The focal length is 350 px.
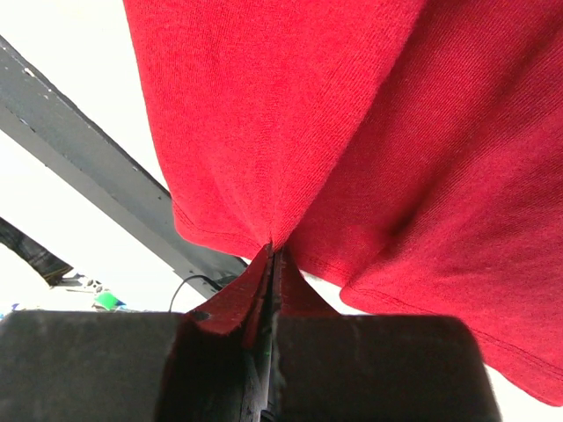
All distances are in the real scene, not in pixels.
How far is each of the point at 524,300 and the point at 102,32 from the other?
0.217m

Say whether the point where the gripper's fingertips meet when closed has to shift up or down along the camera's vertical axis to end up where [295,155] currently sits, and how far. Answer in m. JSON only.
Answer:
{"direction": "up", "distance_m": 0.036}

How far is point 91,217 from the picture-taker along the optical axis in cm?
35.7

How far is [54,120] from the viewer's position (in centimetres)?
23.0

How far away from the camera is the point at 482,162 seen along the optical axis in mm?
110

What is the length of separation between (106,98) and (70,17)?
0.043m

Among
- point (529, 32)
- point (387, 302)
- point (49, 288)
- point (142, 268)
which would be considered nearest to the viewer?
point (529, 32)

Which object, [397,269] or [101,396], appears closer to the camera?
[101,396]

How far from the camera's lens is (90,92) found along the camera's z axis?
7.50 inches

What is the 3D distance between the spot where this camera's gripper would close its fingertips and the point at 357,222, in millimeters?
40

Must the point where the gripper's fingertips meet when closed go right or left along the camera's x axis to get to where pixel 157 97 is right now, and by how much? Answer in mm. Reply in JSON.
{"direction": "left", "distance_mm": 51}

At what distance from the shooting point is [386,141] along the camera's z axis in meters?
0.123

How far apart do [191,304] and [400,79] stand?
15.44 inches

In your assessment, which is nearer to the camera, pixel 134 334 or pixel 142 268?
pixel 134 334

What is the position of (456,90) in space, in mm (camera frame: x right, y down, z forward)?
(50, -35, 102)

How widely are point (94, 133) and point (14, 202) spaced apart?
0.348m

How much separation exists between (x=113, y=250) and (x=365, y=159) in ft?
1.226

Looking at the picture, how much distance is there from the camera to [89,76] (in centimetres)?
17.9

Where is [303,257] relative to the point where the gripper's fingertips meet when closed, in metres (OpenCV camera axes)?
(0.014, 0.008, 0.043)

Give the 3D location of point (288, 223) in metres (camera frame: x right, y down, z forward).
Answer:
(0.000, 0.005, 0.129)

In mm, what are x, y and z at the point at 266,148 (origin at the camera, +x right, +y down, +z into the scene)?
(-9, -24, 138)

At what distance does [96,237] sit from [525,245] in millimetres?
420

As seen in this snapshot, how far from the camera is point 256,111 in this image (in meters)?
0.133

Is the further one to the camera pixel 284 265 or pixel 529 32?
pixel 284 265

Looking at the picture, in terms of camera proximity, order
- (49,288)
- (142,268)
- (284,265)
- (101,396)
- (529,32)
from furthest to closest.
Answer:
(49,288), (142,268), (284,265), (529,32), (101,396)

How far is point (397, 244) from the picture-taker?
0.154 metres

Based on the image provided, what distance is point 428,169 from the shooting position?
124 millimetres
